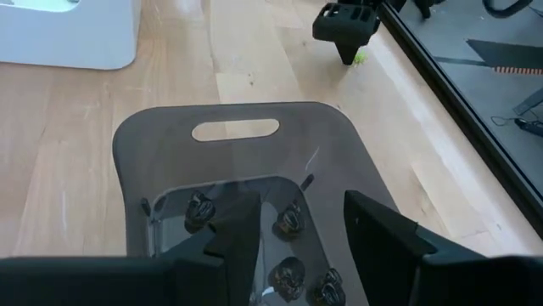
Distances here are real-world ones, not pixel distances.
Measured point to point, the spot at (492, 79) and the spot at (501, 105) are 12.9 in apart.
In this image, the depth of the spot at (501, 105) is roughly 82.8 in.
The range from the camera to the spot at (481, 145) is 13.3 in.
